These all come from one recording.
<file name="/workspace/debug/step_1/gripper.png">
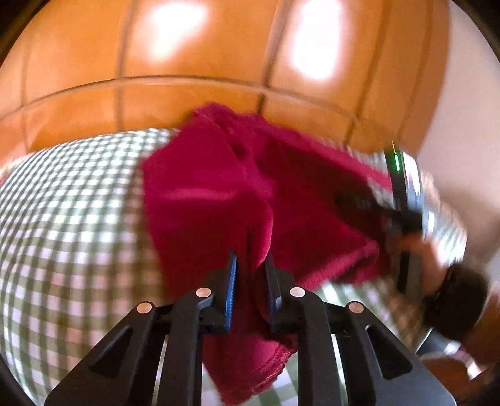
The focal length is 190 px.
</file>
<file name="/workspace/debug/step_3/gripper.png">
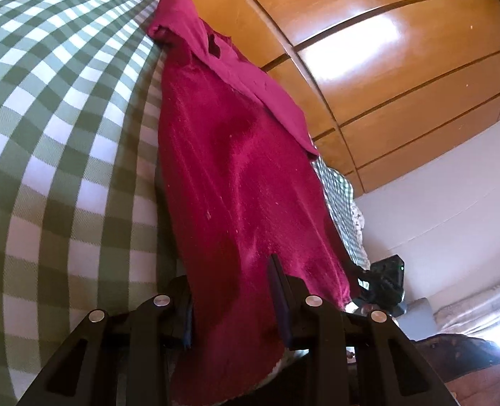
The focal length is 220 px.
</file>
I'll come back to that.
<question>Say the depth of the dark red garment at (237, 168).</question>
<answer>~18.5 centimeters.</answer>
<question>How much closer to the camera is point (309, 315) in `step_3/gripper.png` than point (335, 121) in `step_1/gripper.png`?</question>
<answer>50.0 centimeters.</answer>
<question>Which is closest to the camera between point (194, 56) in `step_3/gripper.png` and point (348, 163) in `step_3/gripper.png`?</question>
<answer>Point (194, 56) in `step_3/gripper.png`.</answer>
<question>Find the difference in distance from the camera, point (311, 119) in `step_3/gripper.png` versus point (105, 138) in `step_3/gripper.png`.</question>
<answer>~63.1 centimeters.</answer>
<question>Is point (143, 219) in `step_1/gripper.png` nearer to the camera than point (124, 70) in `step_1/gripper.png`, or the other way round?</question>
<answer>Point (143, 219) in `step_1/gripper.png`.</answer>
